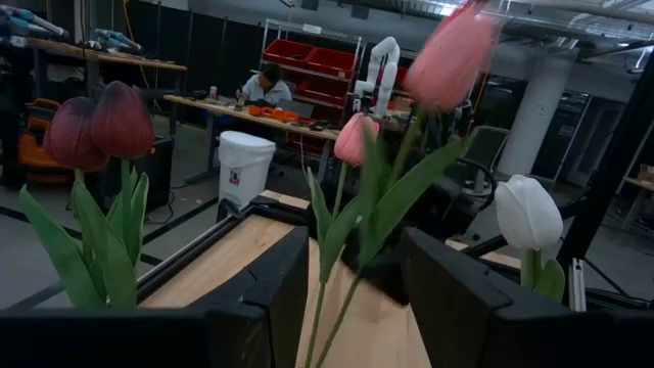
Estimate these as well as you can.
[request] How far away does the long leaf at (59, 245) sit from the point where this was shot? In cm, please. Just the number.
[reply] 20
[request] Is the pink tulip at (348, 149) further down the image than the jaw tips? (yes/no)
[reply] no
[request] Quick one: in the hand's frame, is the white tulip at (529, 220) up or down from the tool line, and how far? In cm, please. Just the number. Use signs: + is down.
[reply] 3
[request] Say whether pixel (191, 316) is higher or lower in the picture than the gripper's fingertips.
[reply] lower
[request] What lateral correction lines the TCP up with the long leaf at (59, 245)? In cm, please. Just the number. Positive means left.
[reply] 18
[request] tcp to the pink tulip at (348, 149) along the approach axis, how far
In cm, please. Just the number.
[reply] 19
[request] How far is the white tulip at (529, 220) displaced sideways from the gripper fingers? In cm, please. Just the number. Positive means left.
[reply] -11
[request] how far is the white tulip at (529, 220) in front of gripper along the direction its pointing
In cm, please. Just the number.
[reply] 9
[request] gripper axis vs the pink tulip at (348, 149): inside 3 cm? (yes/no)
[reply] yes
